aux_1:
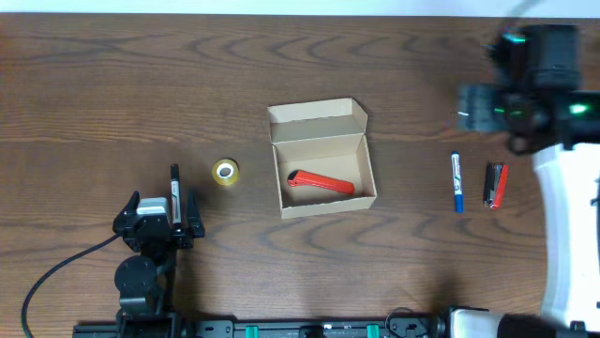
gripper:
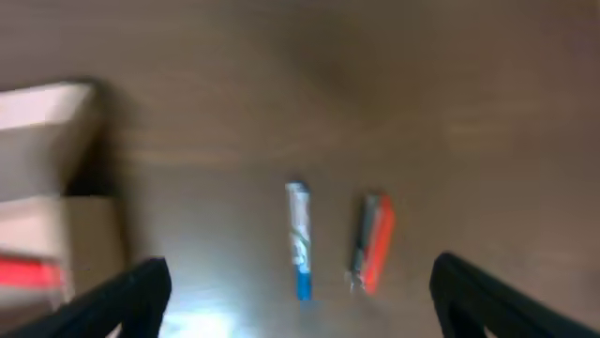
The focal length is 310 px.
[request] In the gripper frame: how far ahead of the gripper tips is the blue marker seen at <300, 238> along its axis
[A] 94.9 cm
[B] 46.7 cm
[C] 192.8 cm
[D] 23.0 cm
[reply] [D]
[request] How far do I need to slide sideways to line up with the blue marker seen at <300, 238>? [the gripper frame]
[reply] right 0.2 cm
